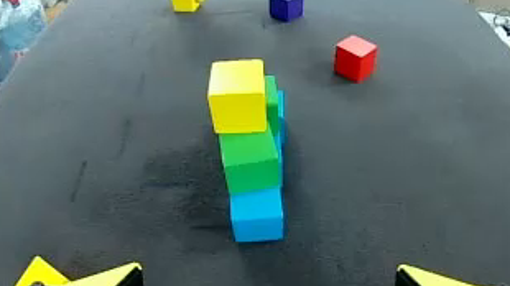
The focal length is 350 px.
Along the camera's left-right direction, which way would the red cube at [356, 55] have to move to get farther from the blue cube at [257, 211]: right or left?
right
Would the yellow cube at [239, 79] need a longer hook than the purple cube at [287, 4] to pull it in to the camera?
no
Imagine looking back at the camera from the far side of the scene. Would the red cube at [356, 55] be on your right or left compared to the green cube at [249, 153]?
left
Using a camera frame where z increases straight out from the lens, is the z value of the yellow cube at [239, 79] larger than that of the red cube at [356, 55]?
no
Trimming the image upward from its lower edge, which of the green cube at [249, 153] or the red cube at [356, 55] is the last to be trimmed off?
the red cube
